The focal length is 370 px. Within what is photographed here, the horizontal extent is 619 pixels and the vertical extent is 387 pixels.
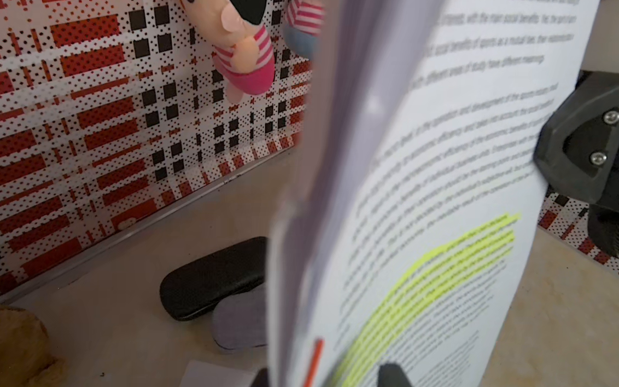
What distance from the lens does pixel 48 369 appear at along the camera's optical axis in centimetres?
38.1

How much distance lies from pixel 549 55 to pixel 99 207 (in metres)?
0.585

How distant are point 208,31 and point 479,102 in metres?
0.364

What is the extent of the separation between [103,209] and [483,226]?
21.99 inches

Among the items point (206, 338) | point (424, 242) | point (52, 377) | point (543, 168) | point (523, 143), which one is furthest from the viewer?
point (206, 338)

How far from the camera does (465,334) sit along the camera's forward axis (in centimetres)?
19.2

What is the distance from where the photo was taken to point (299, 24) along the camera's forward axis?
520mm

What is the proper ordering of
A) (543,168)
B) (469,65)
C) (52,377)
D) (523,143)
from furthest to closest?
1. (52,377)
2. (543,168)
3. (523,143)
4. (469,65)

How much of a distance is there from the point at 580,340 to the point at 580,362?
0.035m

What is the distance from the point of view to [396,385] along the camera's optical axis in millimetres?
85

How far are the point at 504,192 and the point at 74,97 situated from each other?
1.539 ft

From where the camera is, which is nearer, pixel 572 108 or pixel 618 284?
pixel 572 108

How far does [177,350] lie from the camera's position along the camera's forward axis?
1.494 feet

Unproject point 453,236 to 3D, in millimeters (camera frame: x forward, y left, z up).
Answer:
(138, -55, -15)

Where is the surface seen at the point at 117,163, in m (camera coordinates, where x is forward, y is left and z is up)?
(0.536, 0.272, 0.041)

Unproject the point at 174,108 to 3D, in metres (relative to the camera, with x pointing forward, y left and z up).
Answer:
(0.552, 0.199, 0.120)

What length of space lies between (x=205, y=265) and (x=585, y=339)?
545 millimetres

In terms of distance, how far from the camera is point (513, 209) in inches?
6.67

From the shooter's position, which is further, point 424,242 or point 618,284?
point 618,284

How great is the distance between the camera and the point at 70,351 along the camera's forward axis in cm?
44.3

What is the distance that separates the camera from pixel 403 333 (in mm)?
140

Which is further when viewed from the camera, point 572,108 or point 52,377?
point 52,377

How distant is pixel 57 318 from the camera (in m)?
0.468
